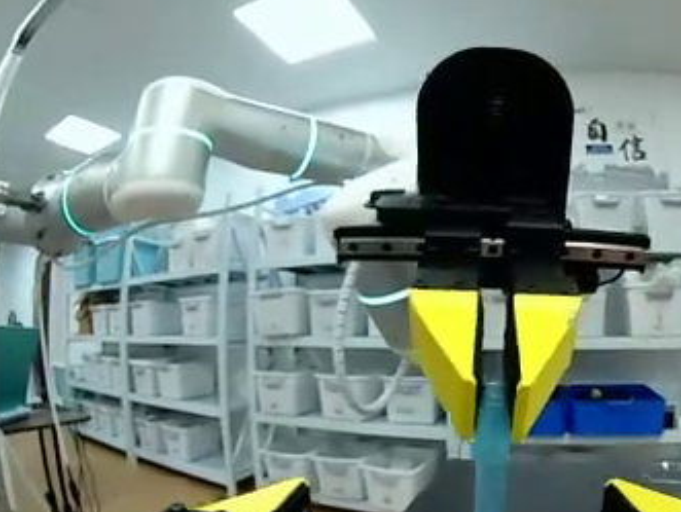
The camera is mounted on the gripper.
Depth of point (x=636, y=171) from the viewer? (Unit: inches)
79.2 inches.
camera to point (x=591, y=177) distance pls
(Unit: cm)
213.4 centimetres.
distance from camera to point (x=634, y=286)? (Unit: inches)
58.3 inches.
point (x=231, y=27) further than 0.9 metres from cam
Yep.
